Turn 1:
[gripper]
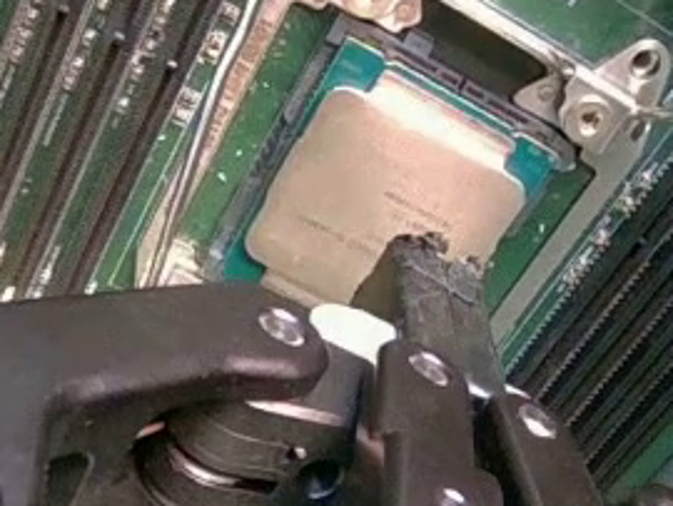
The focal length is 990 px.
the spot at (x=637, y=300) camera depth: 201 mm.
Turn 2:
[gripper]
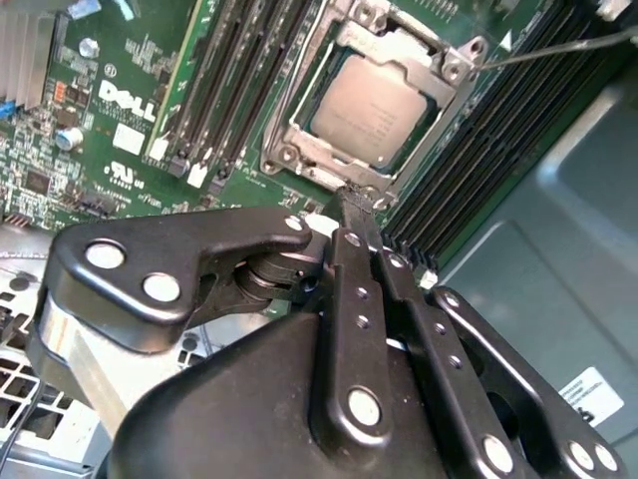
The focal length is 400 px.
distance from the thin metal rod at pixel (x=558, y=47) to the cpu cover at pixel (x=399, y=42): 60 mm.
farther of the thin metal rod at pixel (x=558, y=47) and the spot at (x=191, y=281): The thin metal rod at pixel (x=558, y=47).
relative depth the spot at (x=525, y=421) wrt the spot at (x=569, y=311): -60 mm.
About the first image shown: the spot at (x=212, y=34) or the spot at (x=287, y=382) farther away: The spot at (x=212, y=34).
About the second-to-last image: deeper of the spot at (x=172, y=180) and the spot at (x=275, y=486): The spot at (x=172, y=180).
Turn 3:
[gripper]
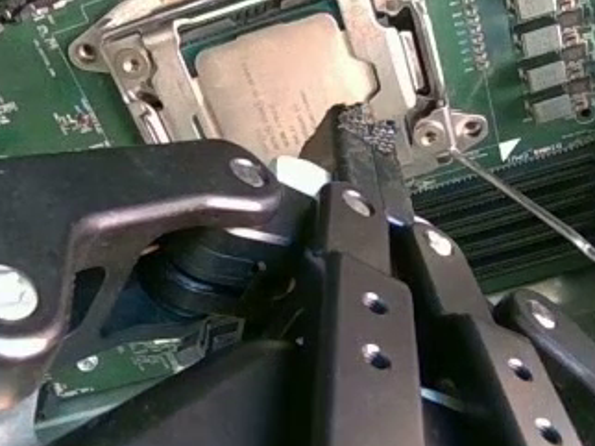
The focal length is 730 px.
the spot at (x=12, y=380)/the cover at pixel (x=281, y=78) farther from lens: The cover at pixel (x=281, y=78).
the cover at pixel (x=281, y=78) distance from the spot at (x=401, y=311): 109 mm.
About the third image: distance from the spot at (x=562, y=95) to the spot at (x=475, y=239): 55 mm.
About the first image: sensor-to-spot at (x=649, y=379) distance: 211 mm.
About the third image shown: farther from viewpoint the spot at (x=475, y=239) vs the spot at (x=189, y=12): The spot at (x=475, y=239).
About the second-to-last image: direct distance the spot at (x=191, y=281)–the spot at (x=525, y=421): 84 mm.
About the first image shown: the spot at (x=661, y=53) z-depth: 181 mm.
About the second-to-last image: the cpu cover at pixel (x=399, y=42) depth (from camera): 164 mm.
